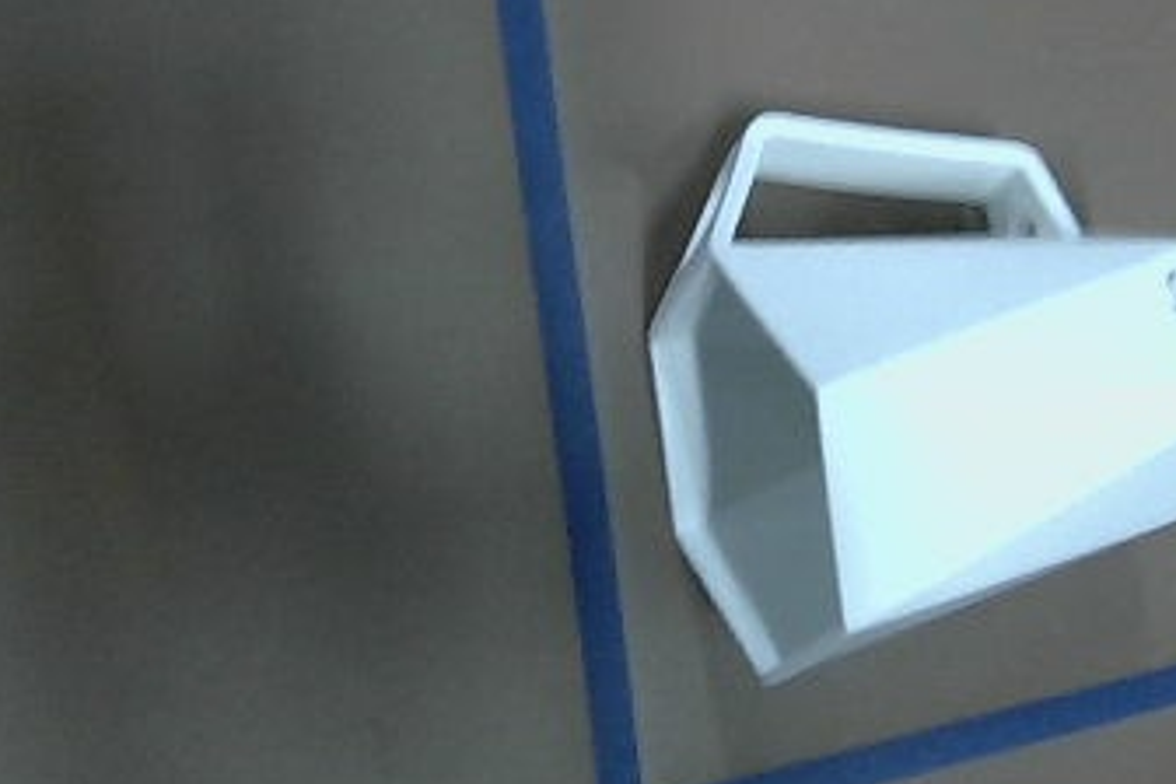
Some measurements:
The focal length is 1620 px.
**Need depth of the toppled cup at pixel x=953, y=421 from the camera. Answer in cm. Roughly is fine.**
That's 30 cm.

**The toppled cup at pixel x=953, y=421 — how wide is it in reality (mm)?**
About 113 mm.

